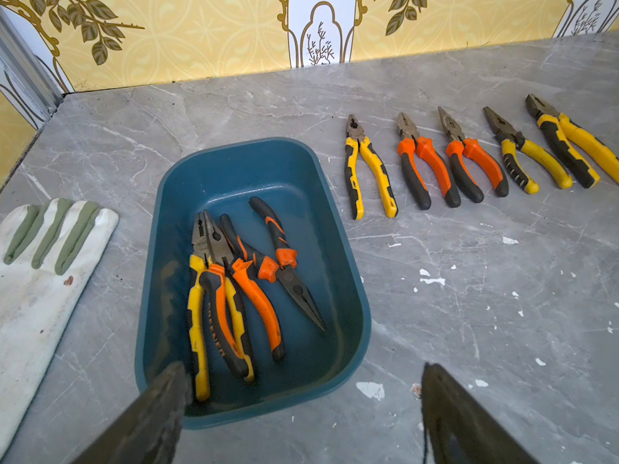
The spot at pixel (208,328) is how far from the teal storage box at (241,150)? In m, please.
The distance from the teal storage box at (241,150) to the spot at pixel (208,328) is 0.175 meters.
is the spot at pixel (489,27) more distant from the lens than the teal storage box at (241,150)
Yep.
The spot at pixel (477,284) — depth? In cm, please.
The distance between the lens and the spot at pixel (477,284) is 29.1 centimeters.
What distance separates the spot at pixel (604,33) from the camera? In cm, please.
From where the picture was taken, the spot at pixel (604,33) is about 57.7 centimeters away.
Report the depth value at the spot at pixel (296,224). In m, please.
The spot at pixel (296,224) has a depth from the camera of 0.333 meters.
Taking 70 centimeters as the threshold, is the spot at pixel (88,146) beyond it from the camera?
Nope.
